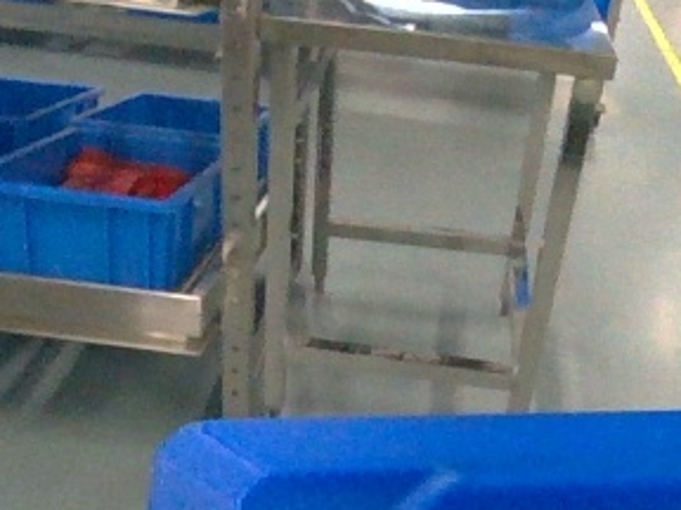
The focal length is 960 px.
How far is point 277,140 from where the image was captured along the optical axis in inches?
62.96

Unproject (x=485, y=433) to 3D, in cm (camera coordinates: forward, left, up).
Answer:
(7.0, -1.1, -1.3)

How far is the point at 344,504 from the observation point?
0.228 feet

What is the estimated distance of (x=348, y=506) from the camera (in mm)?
69

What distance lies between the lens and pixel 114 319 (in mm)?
1591

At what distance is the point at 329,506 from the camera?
6.9 cm

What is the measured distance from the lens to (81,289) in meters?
1.572

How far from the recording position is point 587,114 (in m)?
1.485

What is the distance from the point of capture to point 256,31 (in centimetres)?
150.6

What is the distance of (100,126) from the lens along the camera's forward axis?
6.545 ft
